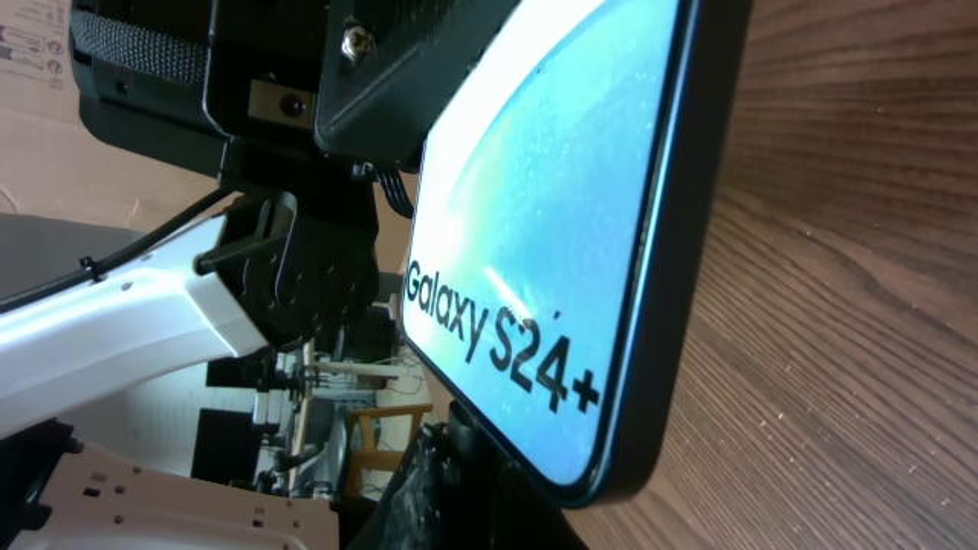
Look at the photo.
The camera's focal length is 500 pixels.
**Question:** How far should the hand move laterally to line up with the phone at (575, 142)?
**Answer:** Right 1.1 centimetres

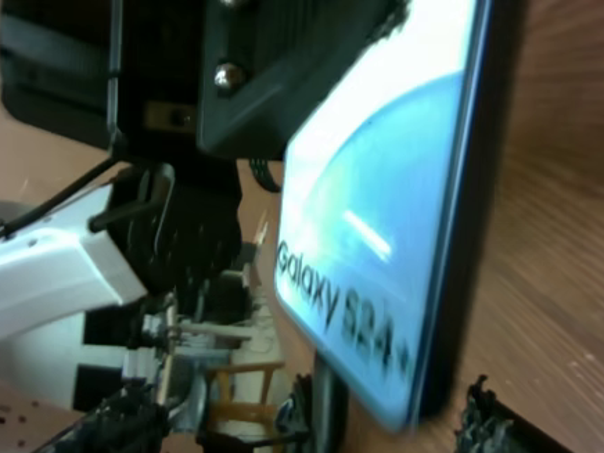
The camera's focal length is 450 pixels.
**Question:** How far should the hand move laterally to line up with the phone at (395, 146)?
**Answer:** Right 1.4 centimetres

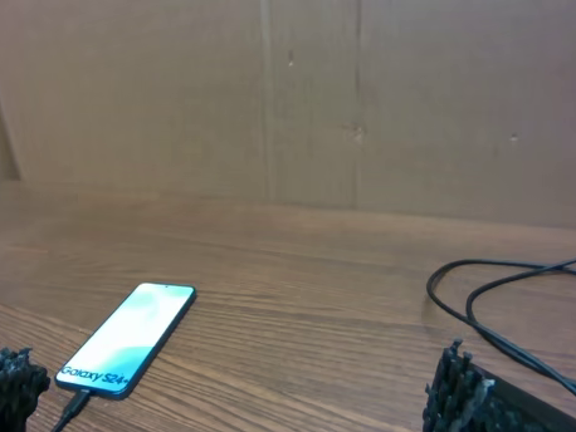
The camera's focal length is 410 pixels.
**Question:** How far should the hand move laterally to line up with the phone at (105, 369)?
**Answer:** Left 11.9 centimetres

